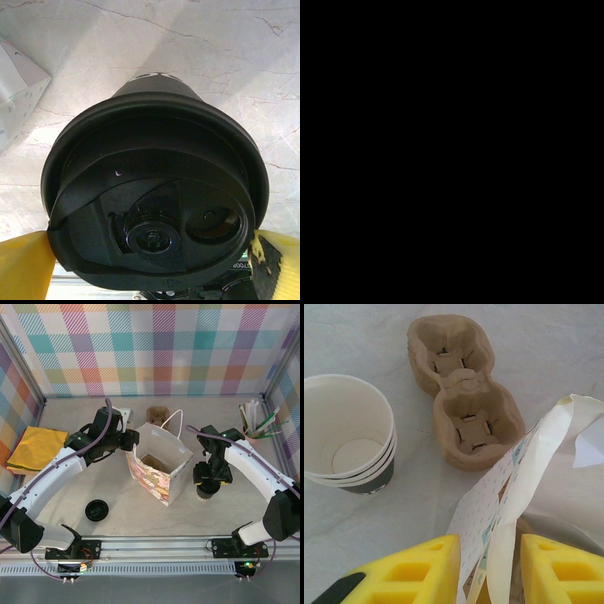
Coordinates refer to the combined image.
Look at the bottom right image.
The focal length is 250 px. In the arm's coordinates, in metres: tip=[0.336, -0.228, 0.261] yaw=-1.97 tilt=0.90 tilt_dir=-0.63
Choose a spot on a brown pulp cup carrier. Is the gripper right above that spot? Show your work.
Brown pulp cup carrier: pixel (458, 391)
Going straight down, the gripper lands at: (491, 547)
Gap right in the picture ≈ 0.004 m
Gap up in the picture ≈ 0.188 m
Picture right, in the arm's axes = (cos(yaw), sin(yaw)) = (cos(-1.97), sin(-1.97)) = (-0.389, -0.921)
Picture up, in the arm's axes = (-sin(yaw), cos(yaw)) = (0.921, -0.389)
Move = gap right × picture right + gap up × picture up = 0.004 × (-0.389, -0.921) + 0.188 × (0.921, -0.389) = (0.172, -0.077) m
New position = tip + move = (0.336, -0.228) + (0.172, -0.077) = (0.508, -0.305) m
Length of the move = √(0.172² + (-0.077)²) = 0.188 m
Lined up (within 0.02 m)? 0.188 ≥ 0.02, so no
